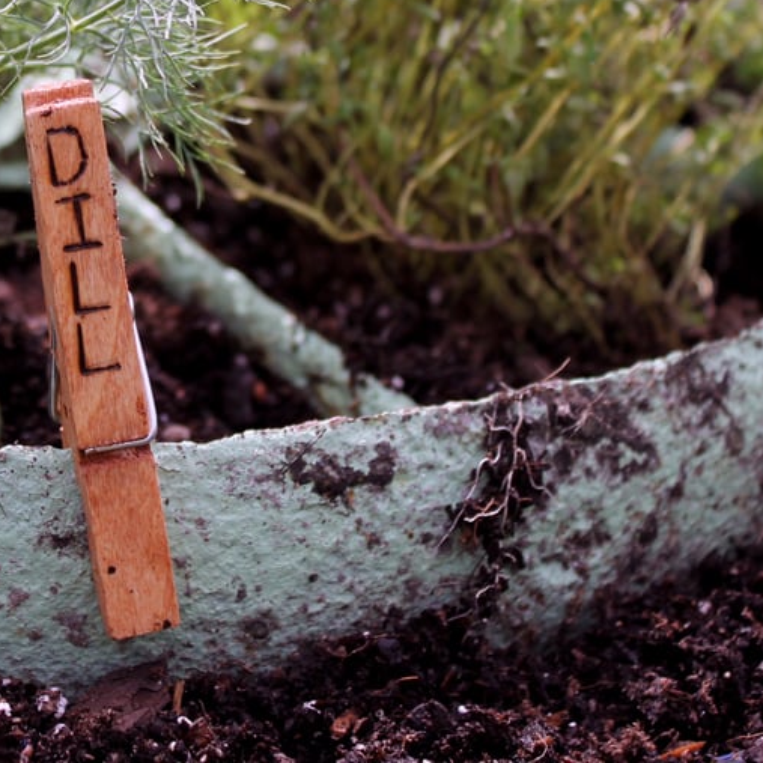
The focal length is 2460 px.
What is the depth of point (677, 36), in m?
0.455
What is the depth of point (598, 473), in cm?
39.5
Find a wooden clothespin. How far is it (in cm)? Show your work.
Location: (97, 357)
Endpoints: (53, 86), (140, 634)
Size in pixels = sqrt((140 - 53)^2 + (634 - 86)^2) = 555 px
Physical size ≈ 8.1 cm
Depth = focal length * physical size / size in pixels = 2460 * 8.1 / 555 = 35.9 cm
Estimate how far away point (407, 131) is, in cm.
47.9
